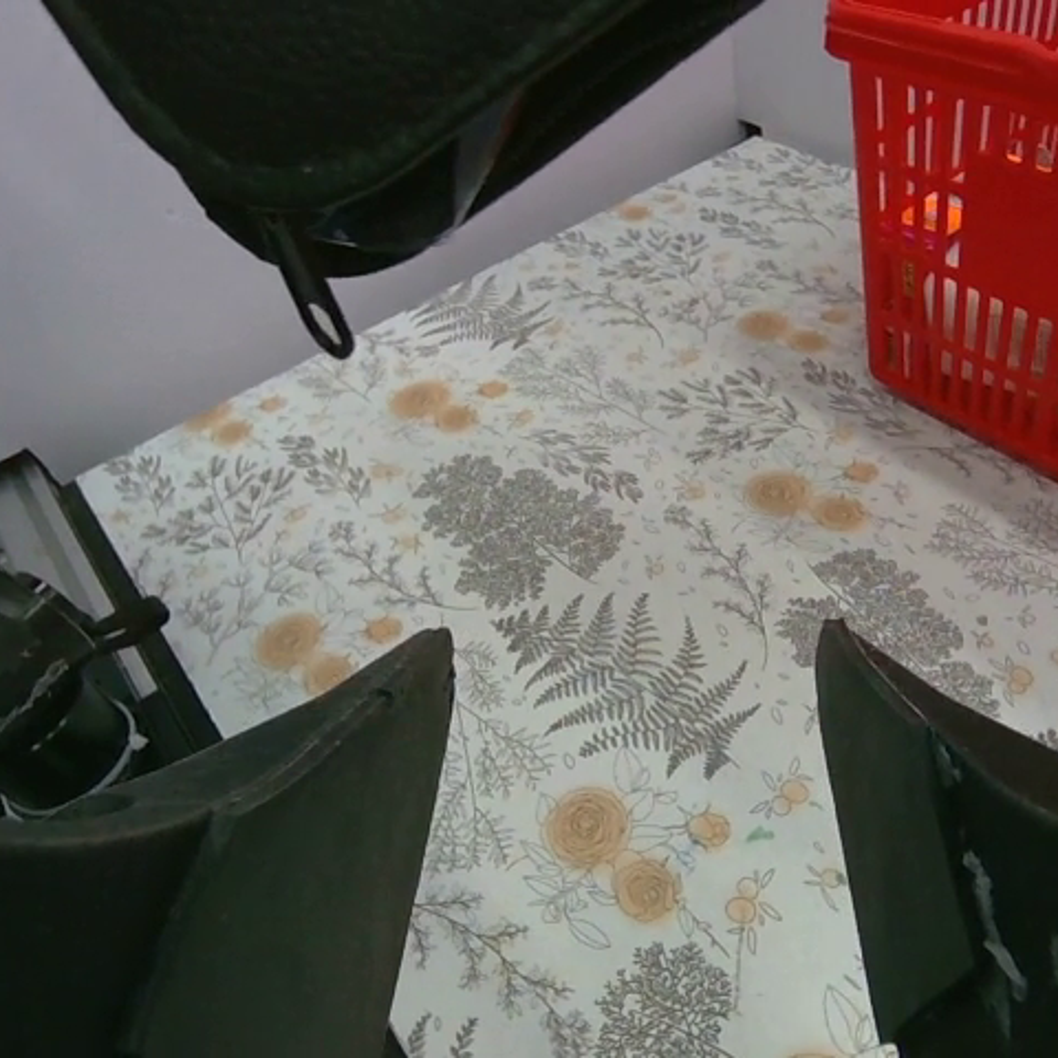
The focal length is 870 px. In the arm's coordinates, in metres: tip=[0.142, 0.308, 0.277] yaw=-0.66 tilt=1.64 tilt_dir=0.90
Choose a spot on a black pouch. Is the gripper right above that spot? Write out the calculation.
Black pouch: pixel (340, 131)
Spot straight below the gripper: (634, 650)
Gap right in the picture ≈ -0.019 m
Gap up in the picture ≈ -0.001 m
Picture right, in the arm's axes = (cos(yaw), sin(yaw)) = (cos(-0.66), sin(-0.66)) = (0.790, -0.613)
Picture up, in the arm's axes = (-sin(yaw), cos(yaw)) = (0.613, 0.790)
Move = gap right × picture right + gap up × picture up = -0.019 × (0.790, -0.613) + (-0.001) × (0.613, 0.790) = (-0.016, 0.011) m
Goal = tip + move = (0.142, 0.308) + (-0.016, 0.011) = (0.126, 0.319) m
Length of the move = √((-0.016)² + 0.011²) = 0.019 m
Lined up (within 0.02 m)? 0.019 < 0.02, so yes
